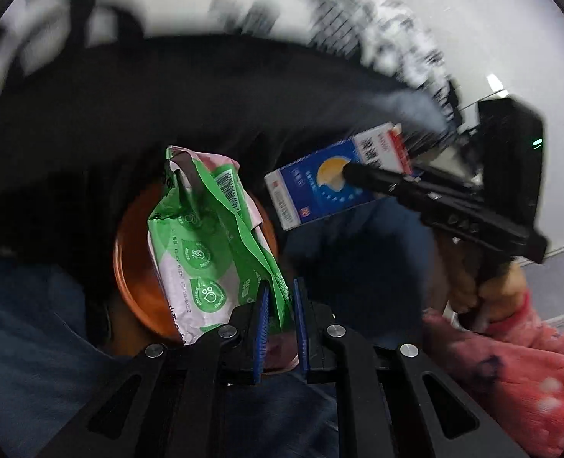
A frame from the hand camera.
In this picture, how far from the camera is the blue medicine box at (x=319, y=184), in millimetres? 184 millimetres
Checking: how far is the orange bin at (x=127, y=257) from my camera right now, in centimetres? 25.6 centimetres
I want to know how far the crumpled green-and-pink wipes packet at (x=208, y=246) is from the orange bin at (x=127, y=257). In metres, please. 0.194 metres
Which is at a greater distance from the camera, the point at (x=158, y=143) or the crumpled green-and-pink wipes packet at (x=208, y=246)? the point at (x=158, y=143)
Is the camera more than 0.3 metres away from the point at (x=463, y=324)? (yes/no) no
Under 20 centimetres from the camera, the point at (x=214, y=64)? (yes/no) yes
